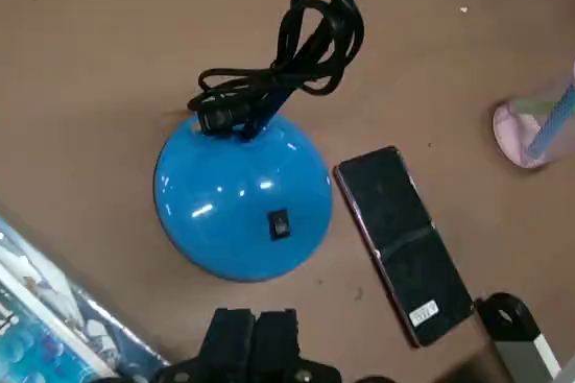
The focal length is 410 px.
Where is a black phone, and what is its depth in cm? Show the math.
Position in the image: (420, 274)
Opposite edges: (360, 155), (447, 331)
Apparent size = sqrt((447 - 360)^2 + (331 - 155)^2) = 196 px
True size: about 16.8 cm
Depth = focal length * true size / apparent size = 410 * 16.8 / 196 = 35.1 cm
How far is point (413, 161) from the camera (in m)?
0.390
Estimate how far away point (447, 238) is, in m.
0.380
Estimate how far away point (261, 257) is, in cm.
29.3
